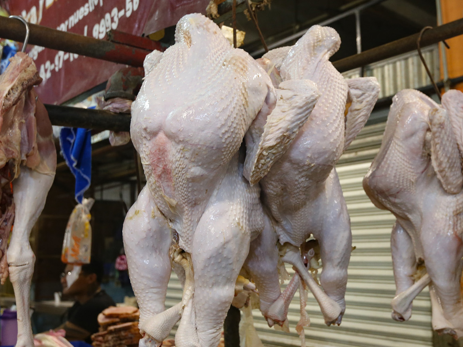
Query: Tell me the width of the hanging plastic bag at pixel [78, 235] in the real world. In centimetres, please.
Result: 6.3
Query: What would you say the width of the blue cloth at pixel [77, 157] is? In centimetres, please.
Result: 5.5
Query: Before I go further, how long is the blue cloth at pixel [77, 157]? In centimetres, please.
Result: 14.8
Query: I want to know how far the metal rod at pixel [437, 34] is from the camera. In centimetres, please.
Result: 83.9
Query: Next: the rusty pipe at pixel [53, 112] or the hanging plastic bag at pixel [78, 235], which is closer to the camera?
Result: rusty pipe
